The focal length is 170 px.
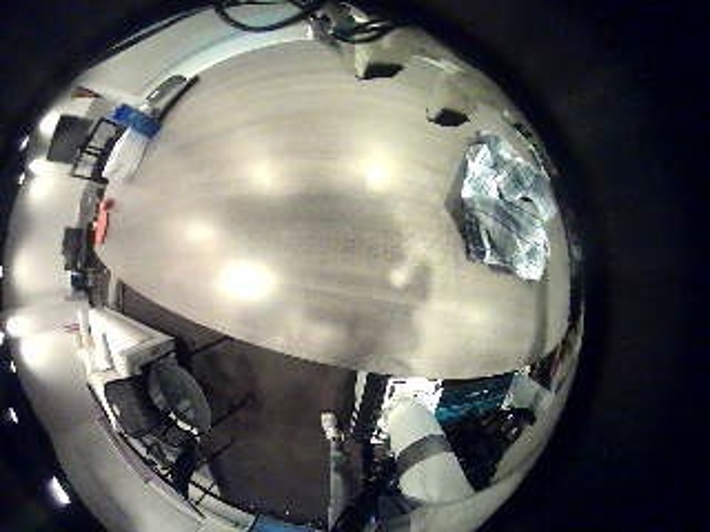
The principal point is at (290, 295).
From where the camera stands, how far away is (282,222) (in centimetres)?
22.6

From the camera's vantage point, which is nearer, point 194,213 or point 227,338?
point 194,213

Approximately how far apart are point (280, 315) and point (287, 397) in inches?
43.64

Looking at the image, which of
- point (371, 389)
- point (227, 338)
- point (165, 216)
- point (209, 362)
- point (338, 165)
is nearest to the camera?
point (338, 165)

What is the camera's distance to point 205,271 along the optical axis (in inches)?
10.61

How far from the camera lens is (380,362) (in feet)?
0.657

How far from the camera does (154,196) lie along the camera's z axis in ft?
1.033

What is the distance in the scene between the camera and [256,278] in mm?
242

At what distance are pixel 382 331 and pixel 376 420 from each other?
0.896ft

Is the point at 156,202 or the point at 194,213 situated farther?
the point at 156,202

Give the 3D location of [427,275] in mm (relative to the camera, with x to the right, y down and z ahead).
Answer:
(179, -25, 176)

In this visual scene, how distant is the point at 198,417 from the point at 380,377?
1048 mm

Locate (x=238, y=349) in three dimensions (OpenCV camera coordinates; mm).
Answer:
(-371, 398, 1154)

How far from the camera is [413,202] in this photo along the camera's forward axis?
17.2 centimetres

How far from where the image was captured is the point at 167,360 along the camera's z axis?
116.1 cm

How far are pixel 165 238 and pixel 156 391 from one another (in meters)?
1.170

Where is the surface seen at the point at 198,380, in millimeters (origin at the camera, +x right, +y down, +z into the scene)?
(-841, 793, 1318)

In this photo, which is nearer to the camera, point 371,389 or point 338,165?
point 338,165

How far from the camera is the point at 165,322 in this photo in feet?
4.517

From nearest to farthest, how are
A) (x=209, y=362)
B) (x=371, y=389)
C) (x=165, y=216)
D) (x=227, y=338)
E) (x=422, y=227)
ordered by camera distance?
(x=422, y=227)
(x=165, y=216)
(x=371, y=389)
(x=227, y=338)
(x=209, y=362)

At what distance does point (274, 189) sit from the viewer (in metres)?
0.226

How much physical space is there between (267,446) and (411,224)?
1854 mm

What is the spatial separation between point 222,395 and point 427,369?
60.28 inches
